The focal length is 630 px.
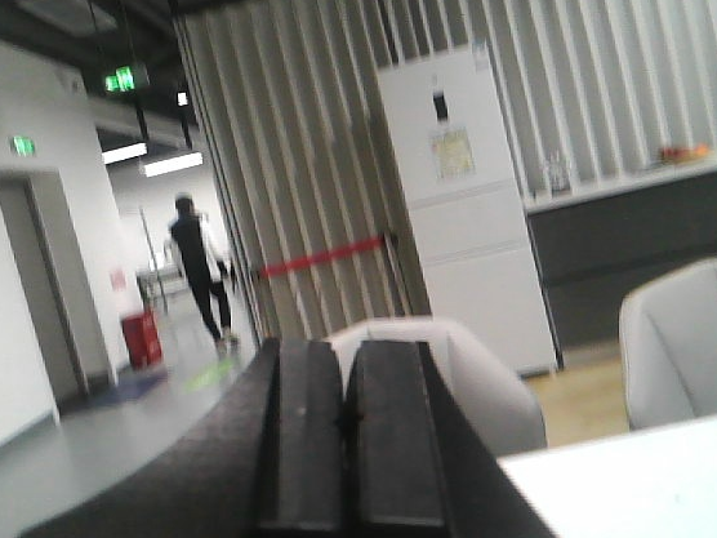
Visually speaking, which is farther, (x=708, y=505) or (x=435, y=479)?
(x=708, y=505)

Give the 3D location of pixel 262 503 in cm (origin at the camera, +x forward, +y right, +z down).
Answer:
(7.7, -1.2, 2.8)

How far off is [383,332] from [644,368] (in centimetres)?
47.6

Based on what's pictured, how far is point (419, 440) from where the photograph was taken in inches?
3.43

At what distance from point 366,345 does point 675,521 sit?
0.745m

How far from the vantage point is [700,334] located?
1115 millimetres

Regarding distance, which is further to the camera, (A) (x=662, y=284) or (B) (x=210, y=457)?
(A) (x=662, y=284)

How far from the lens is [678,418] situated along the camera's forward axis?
1047 mm

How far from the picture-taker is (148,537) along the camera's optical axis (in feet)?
0.223

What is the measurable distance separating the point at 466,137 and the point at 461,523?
11.195 ft

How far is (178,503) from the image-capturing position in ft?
0.239

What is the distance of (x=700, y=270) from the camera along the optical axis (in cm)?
117.1

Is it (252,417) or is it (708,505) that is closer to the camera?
(252,417)

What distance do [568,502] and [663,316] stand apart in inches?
18.39

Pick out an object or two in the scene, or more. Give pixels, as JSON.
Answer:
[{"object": "person", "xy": [201, 271]}]

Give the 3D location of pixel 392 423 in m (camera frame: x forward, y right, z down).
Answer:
(0.090, 0.005, 0.022)

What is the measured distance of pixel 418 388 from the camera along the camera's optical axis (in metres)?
0.099

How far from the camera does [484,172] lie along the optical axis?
3.386m
